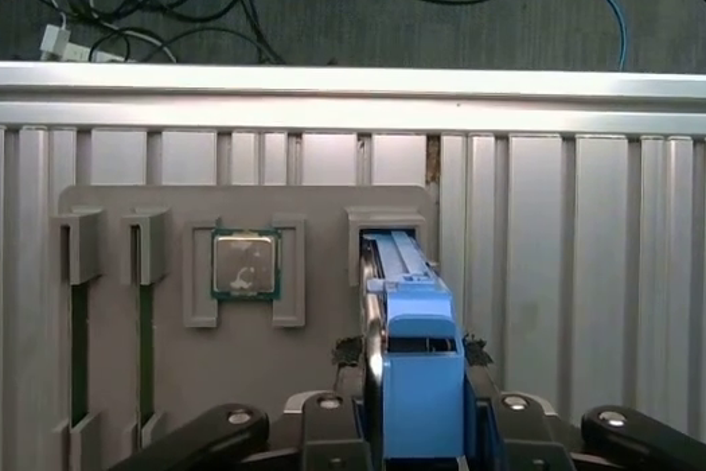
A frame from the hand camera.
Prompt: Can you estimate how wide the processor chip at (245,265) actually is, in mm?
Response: 35 millimetres.

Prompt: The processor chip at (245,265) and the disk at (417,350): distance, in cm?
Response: 16.6 centimetres.

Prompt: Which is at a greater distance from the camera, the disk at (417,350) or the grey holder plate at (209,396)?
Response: The grey holder plate.

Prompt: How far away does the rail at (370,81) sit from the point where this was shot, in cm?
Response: 30.3 centimetres.

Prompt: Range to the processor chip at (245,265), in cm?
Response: 28.1 centimetres.

